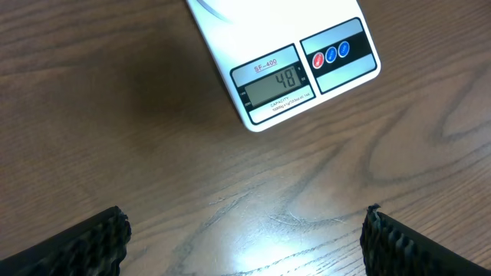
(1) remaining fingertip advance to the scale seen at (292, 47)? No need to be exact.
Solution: 17 centimetres.
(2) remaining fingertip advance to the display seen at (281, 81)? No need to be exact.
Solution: 16 centimetres.
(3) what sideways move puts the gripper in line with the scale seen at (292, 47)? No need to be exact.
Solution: Right 4 centimetres.
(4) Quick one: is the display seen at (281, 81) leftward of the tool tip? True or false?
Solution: False.
